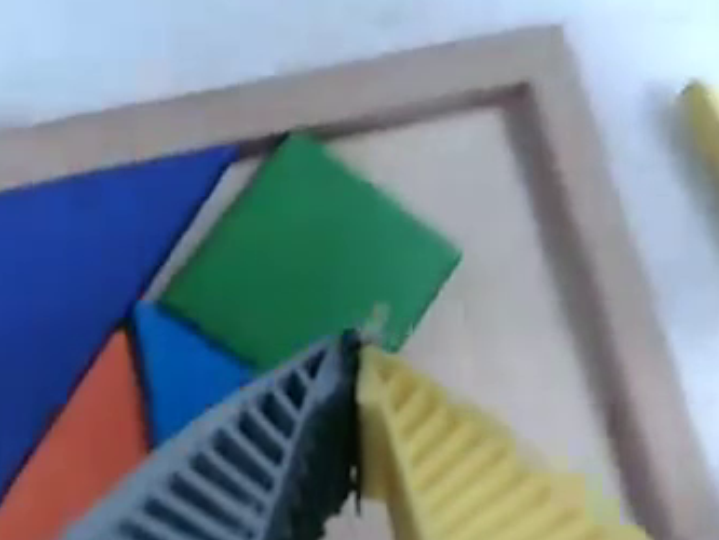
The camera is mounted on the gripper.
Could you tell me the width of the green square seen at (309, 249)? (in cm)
3.6cm

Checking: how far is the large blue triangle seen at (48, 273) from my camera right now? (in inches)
5.9in

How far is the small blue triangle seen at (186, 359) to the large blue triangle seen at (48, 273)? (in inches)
1.0in

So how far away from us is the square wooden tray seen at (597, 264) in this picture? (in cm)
17.0cm

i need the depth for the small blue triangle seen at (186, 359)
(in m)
0.151m

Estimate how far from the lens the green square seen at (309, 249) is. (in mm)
159mm

